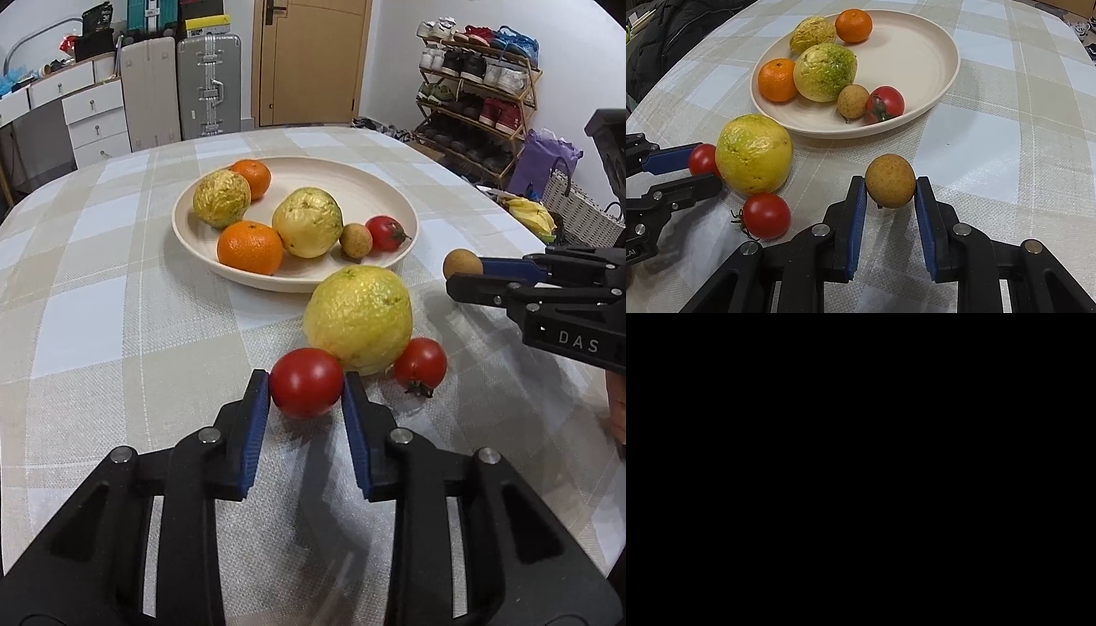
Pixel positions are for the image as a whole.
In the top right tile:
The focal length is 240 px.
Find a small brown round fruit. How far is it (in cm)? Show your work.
Location: (889, 180)
Edges: (878, 156), (902, 205)
Apparent size = √((902 - 878)² + (205 - 156)²) = 55 px
Actual size ≈ 2.8 cm
Distance from the camera = focal length × actual size / apparent size = 240 × 2.8 / 55 = 12.2 cm
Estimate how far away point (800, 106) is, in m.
0.21
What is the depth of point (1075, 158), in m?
0.16
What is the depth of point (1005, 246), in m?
0.07
